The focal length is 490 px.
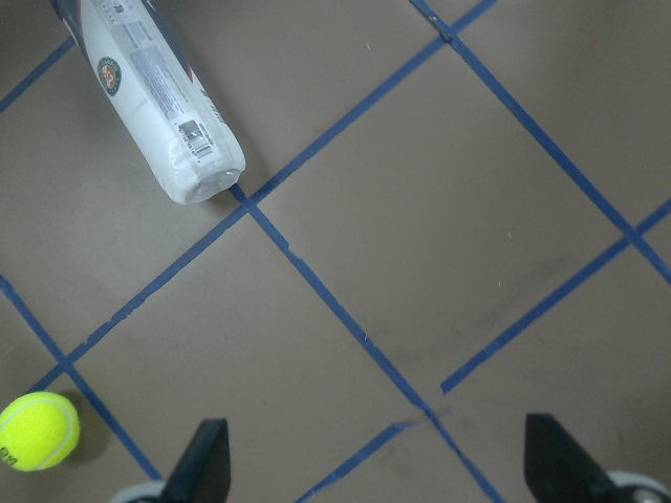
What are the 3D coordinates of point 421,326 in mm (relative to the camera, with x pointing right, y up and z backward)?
(77, -66, -440)

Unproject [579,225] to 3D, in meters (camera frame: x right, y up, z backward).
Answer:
(0.212, 0.024, -0.425)

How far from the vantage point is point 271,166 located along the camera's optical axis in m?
0.454

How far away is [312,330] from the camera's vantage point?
1.477 feet

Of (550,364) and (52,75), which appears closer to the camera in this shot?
(550,364)

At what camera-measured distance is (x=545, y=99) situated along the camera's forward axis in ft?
1.404

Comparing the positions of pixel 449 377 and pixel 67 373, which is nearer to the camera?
pixel 449 377

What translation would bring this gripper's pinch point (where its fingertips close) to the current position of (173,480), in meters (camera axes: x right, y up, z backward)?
(-0.050, 0.005, 0.048)

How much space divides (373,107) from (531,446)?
35.8 centimetres

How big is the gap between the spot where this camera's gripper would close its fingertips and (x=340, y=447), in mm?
313

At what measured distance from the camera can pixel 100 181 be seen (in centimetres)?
47.2

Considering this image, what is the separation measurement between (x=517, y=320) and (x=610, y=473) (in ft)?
0.509

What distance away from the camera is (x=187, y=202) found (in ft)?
1.384

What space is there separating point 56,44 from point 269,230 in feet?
0.929

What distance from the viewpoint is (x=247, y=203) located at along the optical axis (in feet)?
1.498

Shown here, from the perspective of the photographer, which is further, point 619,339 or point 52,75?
point 52,75

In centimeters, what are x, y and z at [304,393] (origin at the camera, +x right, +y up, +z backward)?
(-3.0, -13.0, -45.1)

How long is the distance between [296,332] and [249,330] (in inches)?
1.77

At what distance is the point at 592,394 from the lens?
1.392ft

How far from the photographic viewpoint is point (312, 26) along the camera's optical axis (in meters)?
0.450

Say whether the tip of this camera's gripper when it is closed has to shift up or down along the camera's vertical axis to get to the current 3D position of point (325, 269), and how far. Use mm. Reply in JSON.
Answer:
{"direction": "up", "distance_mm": 42}

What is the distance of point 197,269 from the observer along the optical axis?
1.516 feet

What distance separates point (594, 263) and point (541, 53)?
19.0 centimetres

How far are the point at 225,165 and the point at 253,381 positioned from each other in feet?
0.663

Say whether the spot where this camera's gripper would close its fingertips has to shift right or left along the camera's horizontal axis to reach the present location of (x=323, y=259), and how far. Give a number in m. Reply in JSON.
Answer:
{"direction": "left", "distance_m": 0.024}
